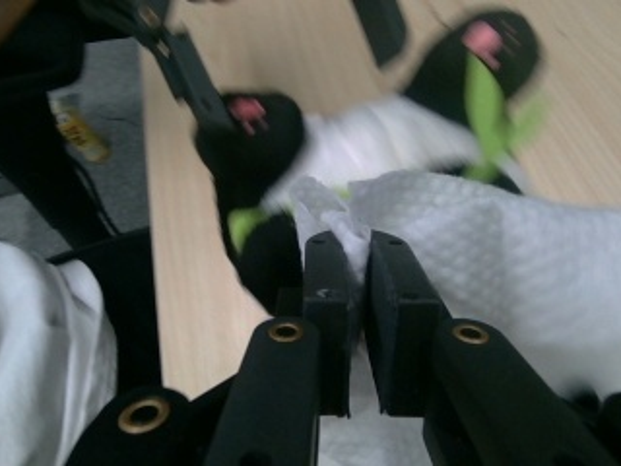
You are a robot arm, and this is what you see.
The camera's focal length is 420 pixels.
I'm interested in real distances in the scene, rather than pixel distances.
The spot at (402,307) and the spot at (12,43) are 41 cm apart.
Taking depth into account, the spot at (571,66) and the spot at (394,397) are 34 cm apart.
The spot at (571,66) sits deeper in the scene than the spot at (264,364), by 25 cm.
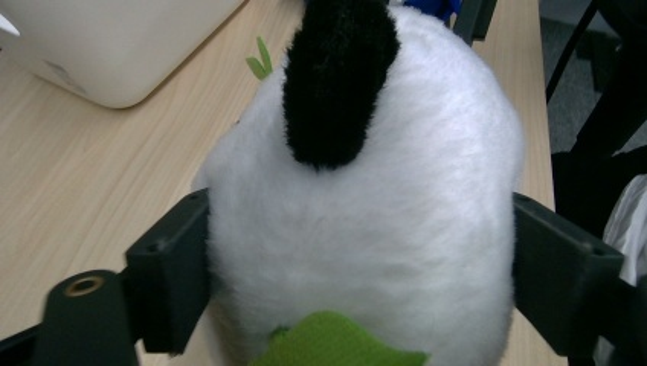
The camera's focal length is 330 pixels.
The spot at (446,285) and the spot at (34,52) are 36 cm apart.
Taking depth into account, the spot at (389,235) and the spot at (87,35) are 29 cm apart.
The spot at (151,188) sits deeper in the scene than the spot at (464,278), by 22 cm.
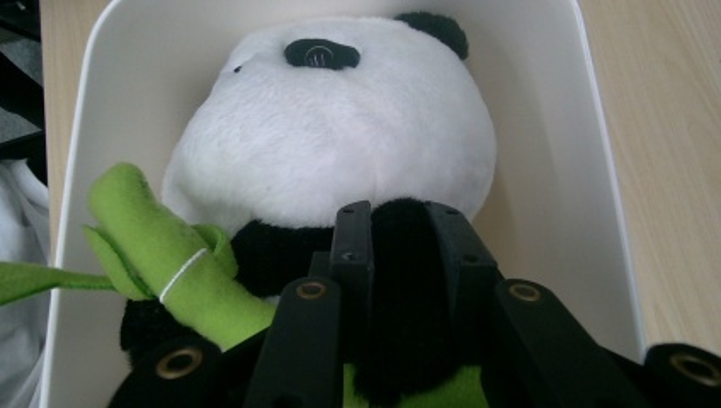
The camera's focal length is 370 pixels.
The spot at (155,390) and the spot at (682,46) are 38 cm apart.
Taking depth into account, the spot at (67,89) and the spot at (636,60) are 45 cm apart.
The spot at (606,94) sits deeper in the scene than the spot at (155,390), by 22 cm.
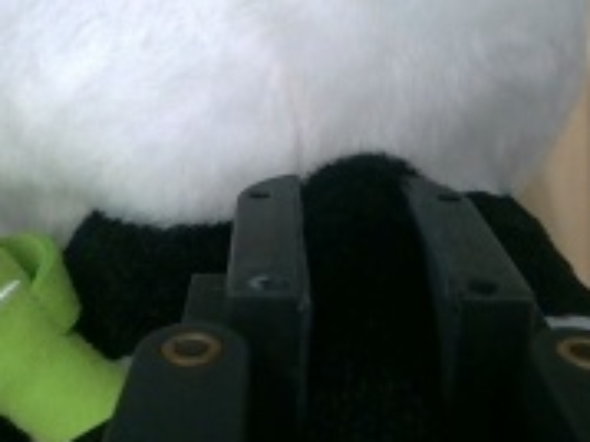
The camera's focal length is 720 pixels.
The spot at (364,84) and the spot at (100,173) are 5 cm apart.
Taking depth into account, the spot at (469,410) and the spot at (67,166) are 8 cm apart.
